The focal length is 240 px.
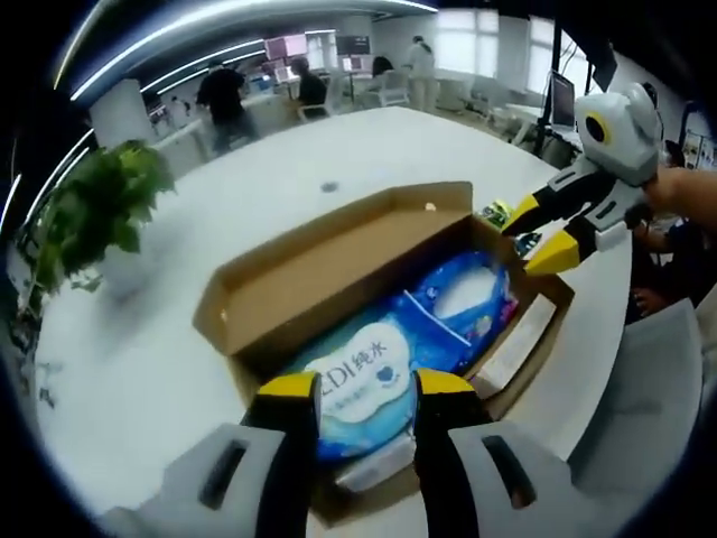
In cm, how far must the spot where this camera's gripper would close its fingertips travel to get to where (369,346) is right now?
9.0

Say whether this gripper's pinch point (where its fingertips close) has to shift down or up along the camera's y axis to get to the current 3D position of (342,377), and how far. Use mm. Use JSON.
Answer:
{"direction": "down", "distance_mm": 48}

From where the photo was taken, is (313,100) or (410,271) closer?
(410,271)

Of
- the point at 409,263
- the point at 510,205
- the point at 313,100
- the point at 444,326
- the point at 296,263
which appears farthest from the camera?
the point at 313,100

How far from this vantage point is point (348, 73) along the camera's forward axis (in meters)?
2.715

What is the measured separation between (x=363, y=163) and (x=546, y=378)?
1.836 ft

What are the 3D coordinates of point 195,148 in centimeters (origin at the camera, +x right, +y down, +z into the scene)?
(-199.0, -137.5, 195.0)

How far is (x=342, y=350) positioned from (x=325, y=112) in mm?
2559

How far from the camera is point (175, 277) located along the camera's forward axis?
33.2 centimetres

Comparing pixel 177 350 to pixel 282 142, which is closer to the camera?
pixel 177 350

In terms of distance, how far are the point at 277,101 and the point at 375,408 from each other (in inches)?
121.53

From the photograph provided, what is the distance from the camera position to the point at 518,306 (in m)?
0.243

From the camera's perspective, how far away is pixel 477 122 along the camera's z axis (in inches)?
131.76

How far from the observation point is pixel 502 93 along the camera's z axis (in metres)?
2.932

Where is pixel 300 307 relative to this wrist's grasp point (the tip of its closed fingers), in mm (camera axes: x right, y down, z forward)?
(-52, -17, 65)

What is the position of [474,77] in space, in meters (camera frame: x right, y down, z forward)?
(2.077, -3.659, 3.125)

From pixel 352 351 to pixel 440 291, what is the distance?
106mm

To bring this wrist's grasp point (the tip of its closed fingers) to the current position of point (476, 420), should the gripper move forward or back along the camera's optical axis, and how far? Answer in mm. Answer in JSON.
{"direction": "back", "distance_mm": 62}

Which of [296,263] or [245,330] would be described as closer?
[245,330]

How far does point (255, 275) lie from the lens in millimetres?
295

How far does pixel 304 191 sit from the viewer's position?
18.47 inches

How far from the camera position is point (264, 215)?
0.422 metres

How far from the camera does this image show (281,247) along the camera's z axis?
30.6cm

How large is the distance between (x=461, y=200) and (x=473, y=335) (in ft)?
0.534

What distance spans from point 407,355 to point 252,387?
0.456ft

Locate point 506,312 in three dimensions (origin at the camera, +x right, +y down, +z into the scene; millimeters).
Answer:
(160, 52, 235)

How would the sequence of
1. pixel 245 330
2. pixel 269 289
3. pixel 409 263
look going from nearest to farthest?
pixel 245 330, pixel 409 263, pixel 269 289
